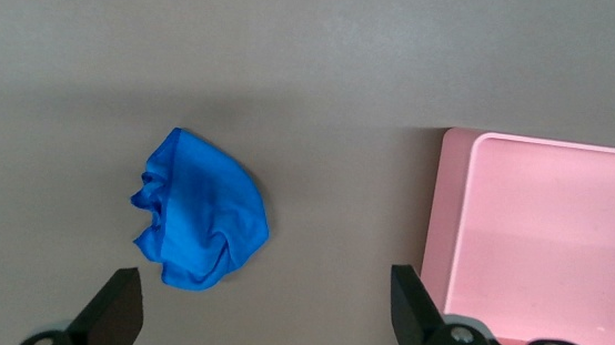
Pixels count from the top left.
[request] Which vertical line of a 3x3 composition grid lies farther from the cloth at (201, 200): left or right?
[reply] Right.
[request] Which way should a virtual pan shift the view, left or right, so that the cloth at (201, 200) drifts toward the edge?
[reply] Right.
